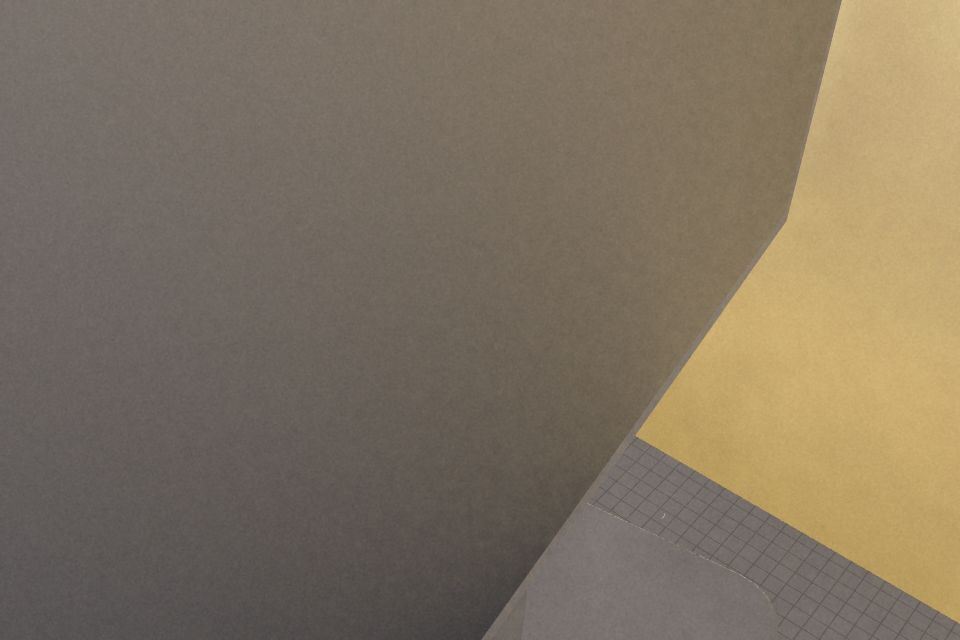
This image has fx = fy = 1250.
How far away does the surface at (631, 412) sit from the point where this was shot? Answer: 19.8 inches
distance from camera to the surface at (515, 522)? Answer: 16.4 inches
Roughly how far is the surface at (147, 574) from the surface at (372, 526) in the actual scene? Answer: 3.6 inches
